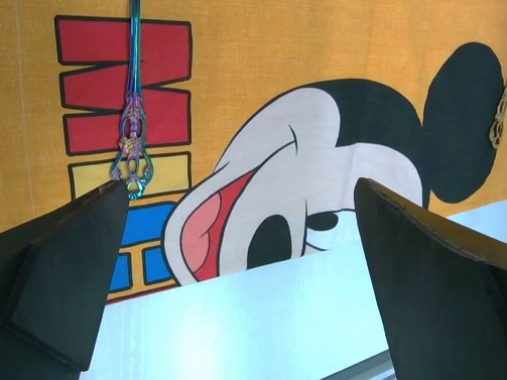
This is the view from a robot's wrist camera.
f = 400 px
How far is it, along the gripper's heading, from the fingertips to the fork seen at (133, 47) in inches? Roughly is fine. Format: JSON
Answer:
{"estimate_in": 4}
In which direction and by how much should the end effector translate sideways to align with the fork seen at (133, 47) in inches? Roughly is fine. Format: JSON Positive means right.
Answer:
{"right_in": -2}
